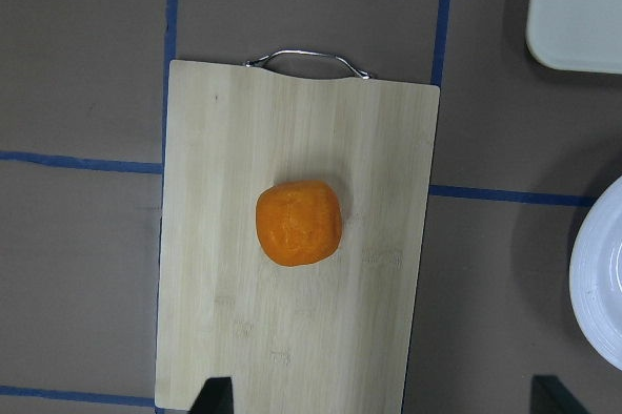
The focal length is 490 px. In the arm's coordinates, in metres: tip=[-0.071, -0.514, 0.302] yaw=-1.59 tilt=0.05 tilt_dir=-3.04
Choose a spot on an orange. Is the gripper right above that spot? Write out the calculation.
Orange: pixel (298, 216)
Spot straight below the gripper: (351, 225)
Error right in the picture: about -0.043 m
Error up in the picture: about 0.020 m
Picture right, in the arm's axes = (cos(yaw), sin(yaw)) = (cos(-1.59), sin(-1.59)) = (-0.019, -1.000)
Picture up, in the arm's axes = (-sin(yaw), cos(yaw)) = (1.000, -0.019)
Move = error right * picture right + error up * picture up = -0.043 * (-0.019, -1.000) + 0.020 * (1.000, -0.019) = (0.021, 0.043) m
Goal = tip + move = (-0.071, -0.514) + (0.021, 0.043) = (-0.050, -0.471) m
Distance to move = sqrt(0.021^2 + 0.043^2) = 0.048 m
Lined up (within 0.02 m)? 0.048 >= 0.02, so no
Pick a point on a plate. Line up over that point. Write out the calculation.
Plate: pixel (621, 277)
Spot straight below the gripper: (351, 225)
Error right in the picture: about 0.258 m
Error up in the picture: about -0.052 m
Picture right, in the arm's axes = (cos(yaw), sin(yaw)) = (cos(-1.59), sin(-1.59)) = (-0.019, -1.000)
Picture up, in the arm's axes = (-sin(yaw), cos(yaw)) = (1.000, -0.019)
Move = error right * picture right + error up * picture up = 0.258 * (-0.019, -1.000) + (-0.052) * (1.000, -0.019) = (-0.057, -0.257) m
Goal = tip + move = (-0.071, -0.514) + (-0.057, -0.257) = (-0.128, -0.771) m
Distance to move = sqrt((-0.057)^2 + (-0.257)^2) = 0.263 m
Lined up to begin with (within 0.02 m)? 0.263 >= 0.02, so no
